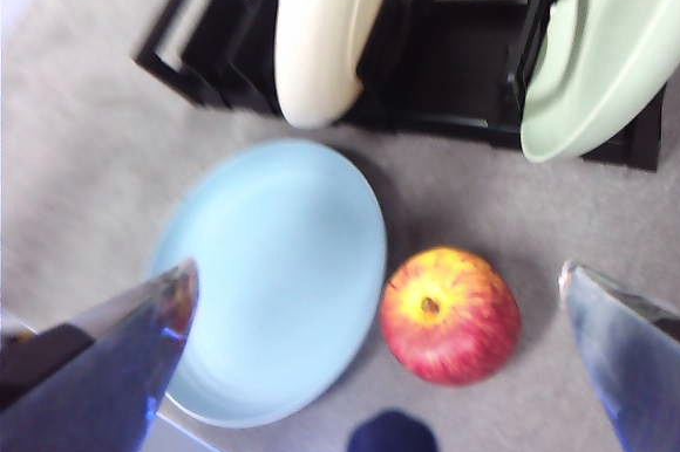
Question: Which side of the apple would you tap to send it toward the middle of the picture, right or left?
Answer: right

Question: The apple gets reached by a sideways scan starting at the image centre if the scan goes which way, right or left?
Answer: right

